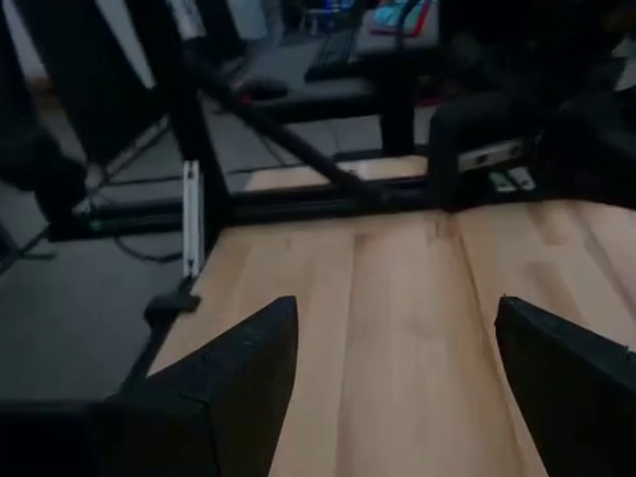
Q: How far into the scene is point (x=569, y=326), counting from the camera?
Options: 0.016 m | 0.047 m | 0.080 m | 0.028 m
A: 0.080 m
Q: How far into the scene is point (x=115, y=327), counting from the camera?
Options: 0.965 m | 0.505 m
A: 0.505 m
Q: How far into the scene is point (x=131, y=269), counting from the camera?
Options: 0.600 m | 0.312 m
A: 0.600 m
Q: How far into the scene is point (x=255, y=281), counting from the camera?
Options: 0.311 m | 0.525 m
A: 0.525 m
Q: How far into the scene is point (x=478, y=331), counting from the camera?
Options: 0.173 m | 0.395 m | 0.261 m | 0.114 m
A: 0.395 m
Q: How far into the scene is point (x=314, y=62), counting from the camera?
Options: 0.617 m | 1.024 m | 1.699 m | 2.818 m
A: 1.024 m
